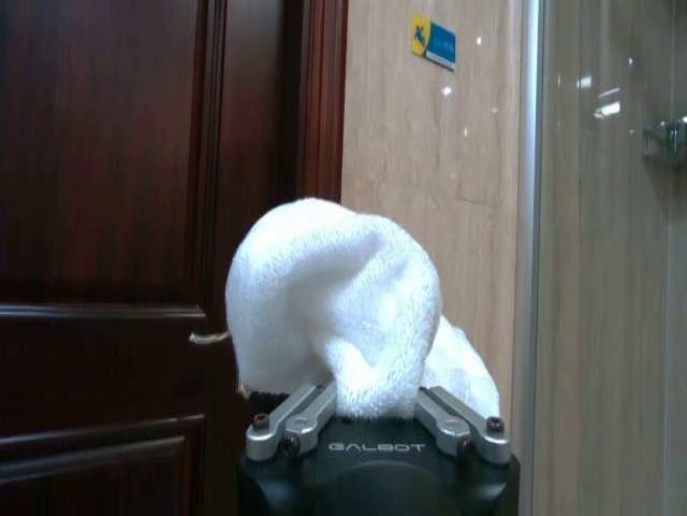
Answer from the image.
Is the spot at pixel (244, 257) nearer than 450 mm to the camera or not? yep
How far from the spot at pixel (23, 41) is the spot at pixel (85, 110)? (Unit: millimetres) 95 mm
Find the depth of the spot at pixel (23, 41). (Unit: millimetres) 512 mm
The spot at pixel (596, 399) is how far from the camera? (Unit: millimetres) 1216 mm
Measured from the camera, is the spot at pixel (669, 218) farther than the spot at pixel (85, 110)? yep
